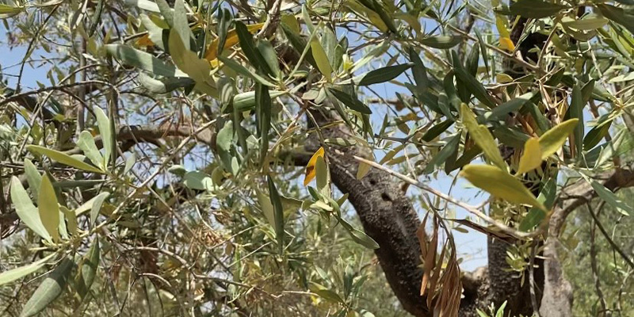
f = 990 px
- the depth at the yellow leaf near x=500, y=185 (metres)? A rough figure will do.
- About 0.65 metres from the camera.
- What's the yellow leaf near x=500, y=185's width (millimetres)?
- 17 millimetres or so.
